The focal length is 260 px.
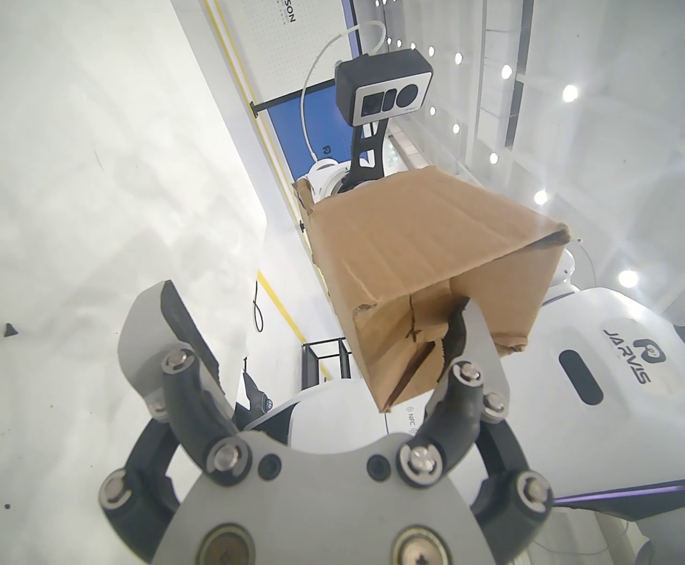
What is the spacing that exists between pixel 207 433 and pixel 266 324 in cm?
191.7

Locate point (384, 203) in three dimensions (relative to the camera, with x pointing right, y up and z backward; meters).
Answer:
(0.027, 0.040, -0.121)

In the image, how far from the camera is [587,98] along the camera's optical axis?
9.755 ft

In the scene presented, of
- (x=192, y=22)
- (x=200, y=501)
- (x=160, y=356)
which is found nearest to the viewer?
(x=200, y=501)

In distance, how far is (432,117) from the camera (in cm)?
588.6

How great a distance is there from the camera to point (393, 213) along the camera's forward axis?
0.114 metres

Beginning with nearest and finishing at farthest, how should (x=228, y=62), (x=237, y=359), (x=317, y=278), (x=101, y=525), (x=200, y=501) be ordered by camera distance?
1. (x=200, y=501)
2. (x=101, y=525)
3. (x=237, y=359)
4. (x=228, y=62)
5. (x=317, y=278)

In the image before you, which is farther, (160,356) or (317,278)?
(317,278)

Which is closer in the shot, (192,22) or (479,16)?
(192,22)

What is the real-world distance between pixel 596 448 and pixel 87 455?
47.7 centimetres

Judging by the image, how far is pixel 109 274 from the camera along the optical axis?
8.21 inches

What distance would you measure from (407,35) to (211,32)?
218.81 inches

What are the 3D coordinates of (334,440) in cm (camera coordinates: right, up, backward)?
(1.2, -25.4, -42.0)

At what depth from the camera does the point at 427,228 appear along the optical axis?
0.101m

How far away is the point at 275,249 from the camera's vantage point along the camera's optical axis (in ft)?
7.972

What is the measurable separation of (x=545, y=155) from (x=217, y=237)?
541.0 centimetres

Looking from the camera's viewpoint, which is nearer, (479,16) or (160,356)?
(160,356)

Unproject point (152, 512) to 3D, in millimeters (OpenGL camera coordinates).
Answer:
(-42, -54, -56)

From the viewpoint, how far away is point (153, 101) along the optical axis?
0.973ft

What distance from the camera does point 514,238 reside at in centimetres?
8.7

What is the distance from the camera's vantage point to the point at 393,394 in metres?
0.124

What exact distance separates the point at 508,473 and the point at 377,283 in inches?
2.46

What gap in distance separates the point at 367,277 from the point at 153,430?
8.3cm
